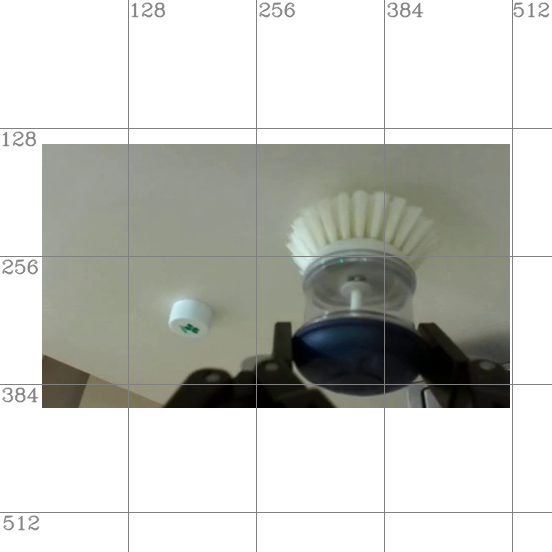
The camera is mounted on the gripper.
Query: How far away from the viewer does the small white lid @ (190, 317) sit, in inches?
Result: 10.7 in or so.
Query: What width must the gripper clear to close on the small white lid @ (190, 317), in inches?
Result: It's about 1.2 in across.
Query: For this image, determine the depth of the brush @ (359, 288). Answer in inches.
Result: Estimated at 6.3 in.
